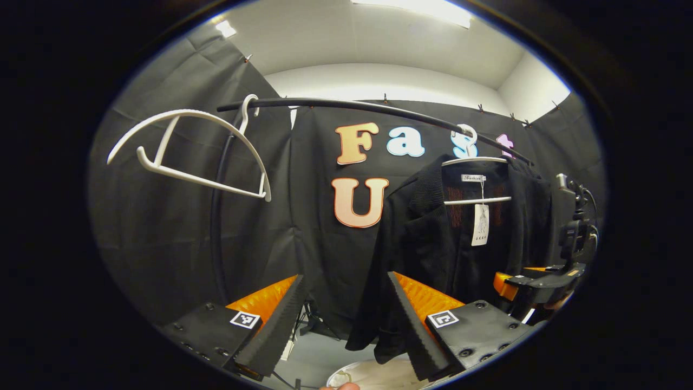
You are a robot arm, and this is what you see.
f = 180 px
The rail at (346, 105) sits 27.7 centimeters from the camera.
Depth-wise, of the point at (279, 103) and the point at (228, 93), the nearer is the point at (279, 103).
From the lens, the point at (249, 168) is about 75.7 centimeters away.
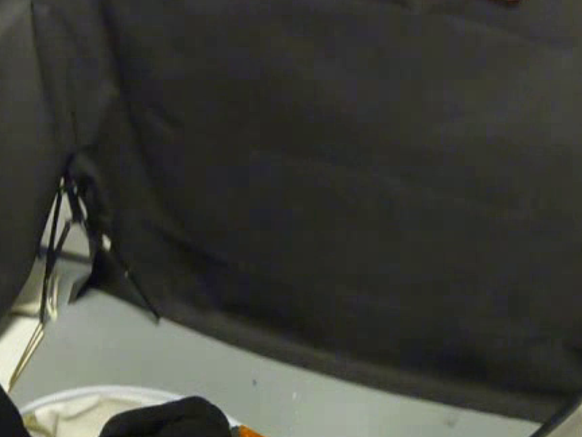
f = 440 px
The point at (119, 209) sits 109.9 centimeters from the camera.
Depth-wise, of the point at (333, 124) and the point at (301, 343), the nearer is the point at (333, 124).
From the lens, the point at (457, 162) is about 81.3 centimeters away.
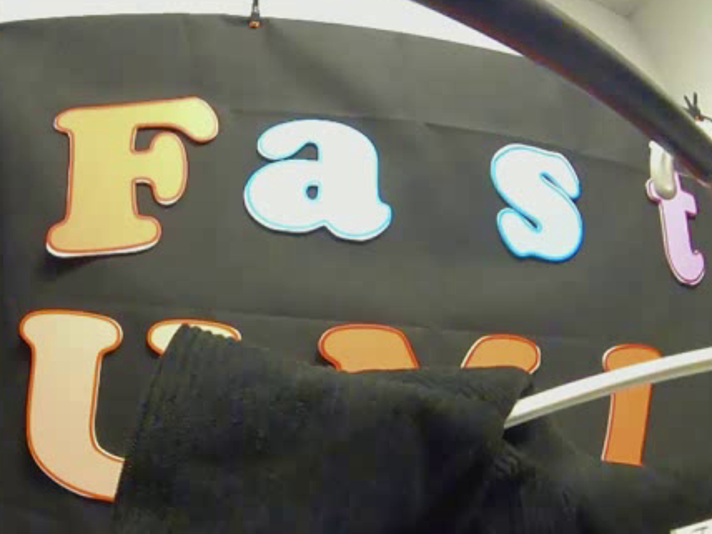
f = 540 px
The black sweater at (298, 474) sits 13.5 centimeters from the camera.
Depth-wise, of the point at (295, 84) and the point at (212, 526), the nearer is the point at (212, 526).
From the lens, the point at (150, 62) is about 90.9 centimeters away.
